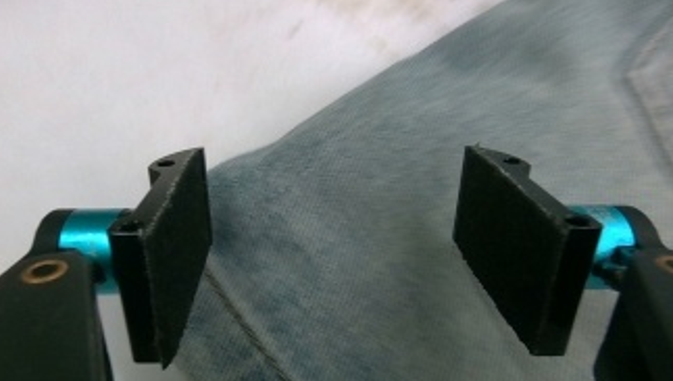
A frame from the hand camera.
Operator: So how far away from us is the surface at (503, 142) in this picture, in centimetres?
Robot: About 13.3 centimetres.
Operator: How far does the denim @ (399, 269) lie from the point of view of this shot, in centimetres?
Robot: About 9.7 centimetres.
Operator: Find the distance between the surface at (349, 286) and the camera. [centimetres]
Robot: About 9.5 centimetres.
